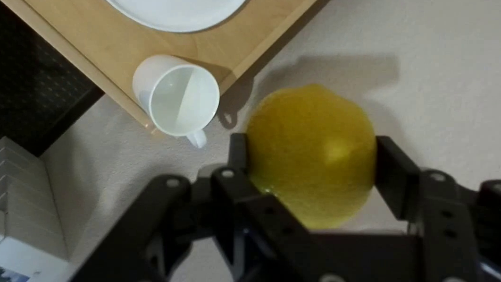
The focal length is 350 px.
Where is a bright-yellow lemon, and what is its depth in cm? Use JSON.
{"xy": [311, 155], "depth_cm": 14.2}
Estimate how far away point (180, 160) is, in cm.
67.6
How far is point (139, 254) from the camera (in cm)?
8.3
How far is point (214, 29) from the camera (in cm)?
51.3
